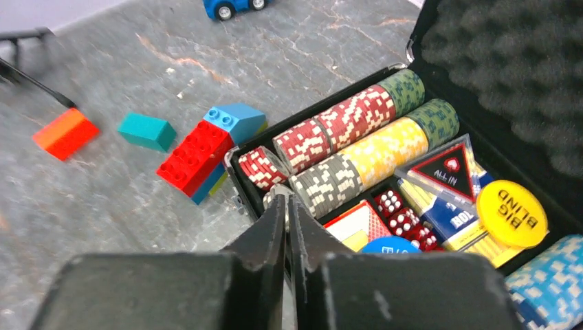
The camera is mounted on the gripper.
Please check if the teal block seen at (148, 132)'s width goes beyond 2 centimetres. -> Yes
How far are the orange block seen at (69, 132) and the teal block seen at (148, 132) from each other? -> About 9 centimetres
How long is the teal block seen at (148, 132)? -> About 6 centimetres
